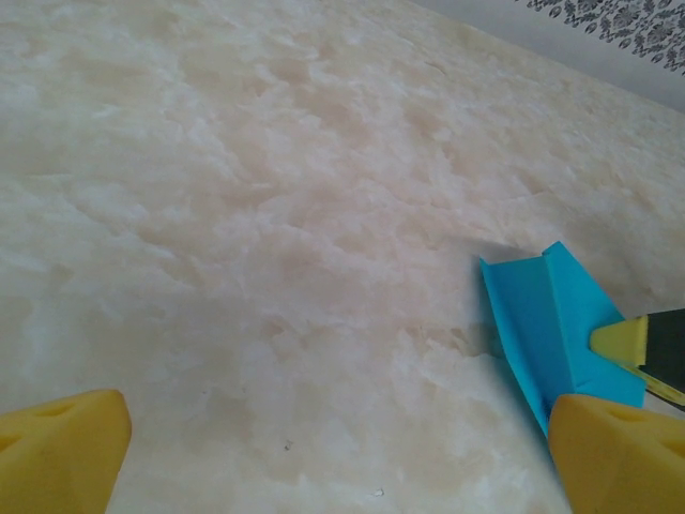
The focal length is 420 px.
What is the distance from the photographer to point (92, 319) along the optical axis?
0.739 feet

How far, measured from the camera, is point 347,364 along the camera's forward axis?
26.2cm

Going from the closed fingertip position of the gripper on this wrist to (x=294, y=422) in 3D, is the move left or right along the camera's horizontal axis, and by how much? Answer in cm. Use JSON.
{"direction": "left", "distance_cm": 2.4}

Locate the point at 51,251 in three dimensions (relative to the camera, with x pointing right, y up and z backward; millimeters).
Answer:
(-160, 5, -235)

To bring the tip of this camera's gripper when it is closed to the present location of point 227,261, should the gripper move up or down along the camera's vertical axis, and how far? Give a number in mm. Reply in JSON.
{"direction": "up", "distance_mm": 33}

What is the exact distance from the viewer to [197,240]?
26.8 centimetres

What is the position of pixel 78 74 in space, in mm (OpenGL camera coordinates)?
(-184, 133, -298)

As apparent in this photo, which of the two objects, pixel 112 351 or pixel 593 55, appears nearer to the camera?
pixel 112 351

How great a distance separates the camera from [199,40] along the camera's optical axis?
0.356 meters

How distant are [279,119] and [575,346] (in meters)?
0.276

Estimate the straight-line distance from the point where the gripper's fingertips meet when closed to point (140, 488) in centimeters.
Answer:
15.8

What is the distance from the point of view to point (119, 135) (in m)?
0.285

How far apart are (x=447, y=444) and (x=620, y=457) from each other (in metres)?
0.204

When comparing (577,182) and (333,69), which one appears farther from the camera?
(577,182)

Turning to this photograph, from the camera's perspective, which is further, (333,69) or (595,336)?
(333,69)

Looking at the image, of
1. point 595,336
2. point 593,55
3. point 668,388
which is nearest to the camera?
point 668,388

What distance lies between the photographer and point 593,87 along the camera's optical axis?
56.8 cm

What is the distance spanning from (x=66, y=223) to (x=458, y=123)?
35.2 cm

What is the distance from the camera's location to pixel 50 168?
25.8 centimetres

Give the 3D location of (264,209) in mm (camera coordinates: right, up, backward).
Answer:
(-50, 36, -297)

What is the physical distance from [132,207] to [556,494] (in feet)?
1.070

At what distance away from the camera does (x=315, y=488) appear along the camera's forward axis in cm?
22.3

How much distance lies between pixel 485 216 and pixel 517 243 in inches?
1.43

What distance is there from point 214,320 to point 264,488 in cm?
9.5

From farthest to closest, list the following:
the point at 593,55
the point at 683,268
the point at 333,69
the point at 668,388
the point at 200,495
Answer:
1. the point at 593,55
2. the point at 683,268
3. the point at 333,69
4. the point at 668,388
5. the point at 200,495

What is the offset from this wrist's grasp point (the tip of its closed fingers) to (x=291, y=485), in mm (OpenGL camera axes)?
(-24, -84, -126)

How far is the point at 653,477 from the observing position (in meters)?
0.066
